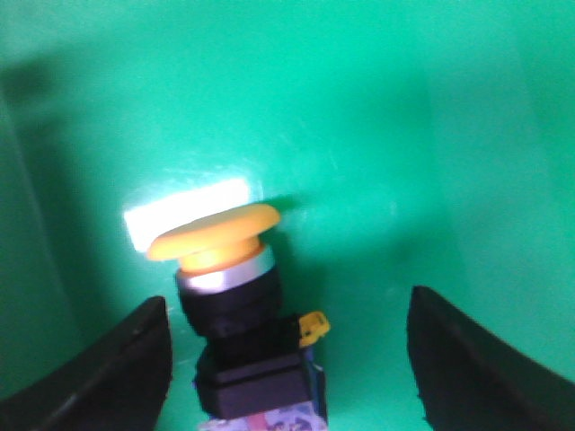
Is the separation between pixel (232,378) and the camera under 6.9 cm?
no

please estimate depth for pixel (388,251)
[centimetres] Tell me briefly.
Maybe 14.8 cm.

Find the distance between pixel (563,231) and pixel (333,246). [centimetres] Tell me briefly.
Roughly 7.6 cm.

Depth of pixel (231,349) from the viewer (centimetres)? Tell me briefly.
About 12.1 cm from the camera.

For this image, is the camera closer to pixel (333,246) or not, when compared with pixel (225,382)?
no

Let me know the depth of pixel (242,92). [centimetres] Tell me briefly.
Approximately 14.8 cm.

